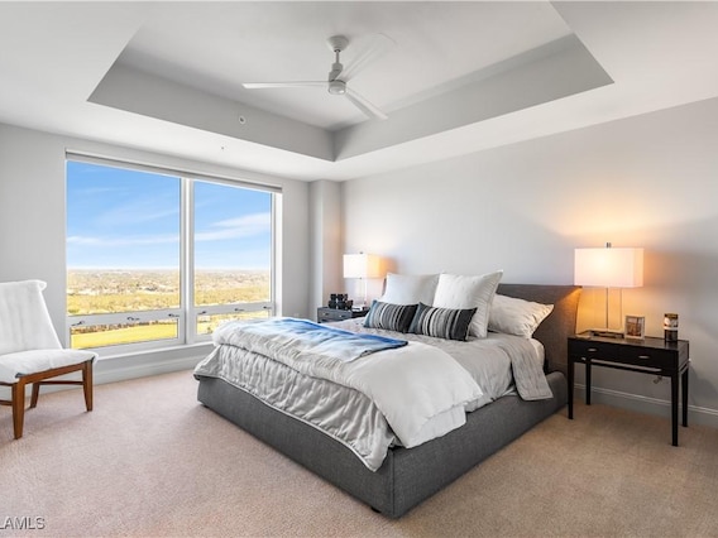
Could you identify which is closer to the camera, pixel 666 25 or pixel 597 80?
pixel 666 25

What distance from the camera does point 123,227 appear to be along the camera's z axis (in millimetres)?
4341

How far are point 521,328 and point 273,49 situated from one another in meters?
2.82

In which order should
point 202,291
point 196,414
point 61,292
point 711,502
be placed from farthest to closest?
point 202,291
point 61,292
point 196,414
point 711,502

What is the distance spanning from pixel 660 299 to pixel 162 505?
143 inches

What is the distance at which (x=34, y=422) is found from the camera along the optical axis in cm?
302

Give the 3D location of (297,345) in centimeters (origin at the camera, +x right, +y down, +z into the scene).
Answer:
(-39, 49, 259)

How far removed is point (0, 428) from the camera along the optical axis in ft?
9.53

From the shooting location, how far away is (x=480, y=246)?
4234 mm

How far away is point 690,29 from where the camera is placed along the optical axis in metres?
2.06

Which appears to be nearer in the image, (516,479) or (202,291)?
(516,479)

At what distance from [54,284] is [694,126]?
5.53 metres

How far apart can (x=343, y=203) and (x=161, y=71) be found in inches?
117

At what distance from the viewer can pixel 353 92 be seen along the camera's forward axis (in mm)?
2731

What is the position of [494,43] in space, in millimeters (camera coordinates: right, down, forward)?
(934, -1548, 2779)

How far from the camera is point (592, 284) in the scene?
302cm

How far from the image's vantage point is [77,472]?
2.31 metres

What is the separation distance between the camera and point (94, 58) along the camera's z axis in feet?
8.07

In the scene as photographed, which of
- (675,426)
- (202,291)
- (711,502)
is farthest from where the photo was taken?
(202,291)

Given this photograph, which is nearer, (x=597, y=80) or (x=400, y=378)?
(x=400, y=378)

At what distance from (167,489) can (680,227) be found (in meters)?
3.83

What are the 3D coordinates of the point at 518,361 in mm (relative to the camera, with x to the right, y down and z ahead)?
(1135, 659, 2871)

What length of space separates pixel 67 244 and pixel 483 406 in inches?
160
